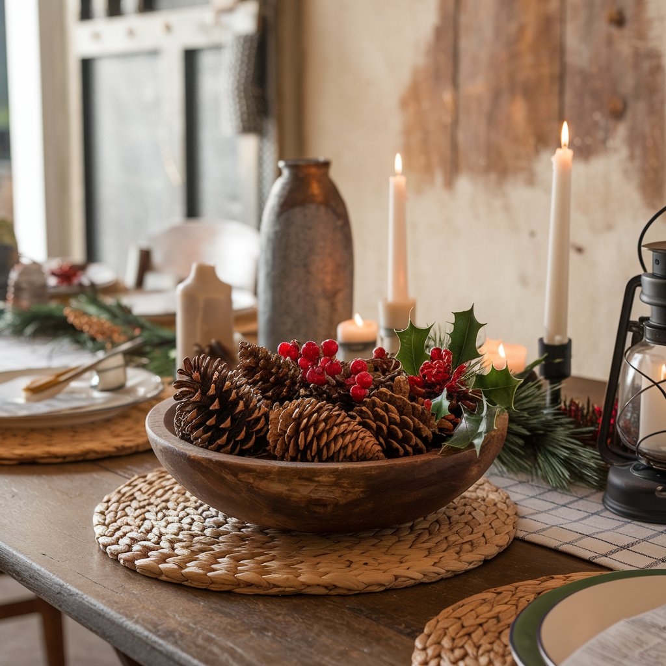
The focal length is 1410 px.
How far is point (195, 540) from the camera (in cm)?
129.8
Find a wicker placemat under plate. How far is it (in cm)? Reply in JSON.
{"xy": [293, 559], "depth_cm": 125.8}
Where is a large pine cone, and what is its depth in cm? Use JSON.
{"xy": [319, 434], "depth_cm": 124.0}
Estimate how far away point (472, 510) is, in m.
1.37
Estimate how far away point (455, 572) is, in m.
1.25
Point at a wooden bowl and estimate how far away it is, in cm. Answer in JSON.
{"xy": [319, 482], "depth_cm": 121.5}
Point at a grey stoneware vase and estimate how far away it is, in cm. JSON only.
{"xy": [304, 257], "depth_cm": 184.9}
